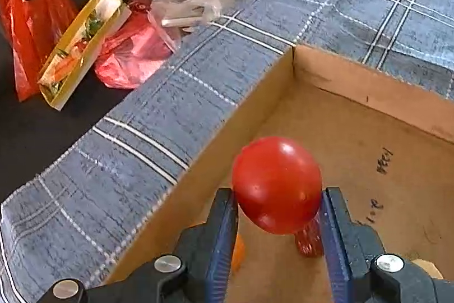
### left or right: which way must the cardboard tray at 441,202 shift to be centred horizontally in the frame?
left

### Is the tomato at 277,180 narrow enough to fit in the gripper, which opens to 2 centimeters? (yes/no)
no

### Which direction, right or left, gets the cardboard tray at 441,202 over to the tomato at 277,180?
left

